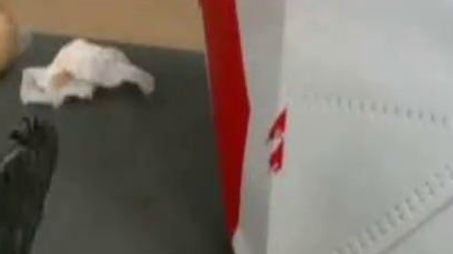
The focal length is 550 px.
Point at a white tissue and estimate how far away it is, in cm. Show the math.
Pixel: (84, 66)
Edges: (21, 78), (131, 64)
Apparent span = √((131 − 21)² + (78 − 64)²) = 111 px
Actual span ≈ 9.6 cm
Distance = focal length × actual span / apparent span = 550 × 9.6 / 111 = 47.6 cm
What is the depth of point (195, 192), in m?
0.384
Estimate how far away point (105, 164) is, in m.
0.402
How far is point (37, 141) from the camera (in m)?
0.117
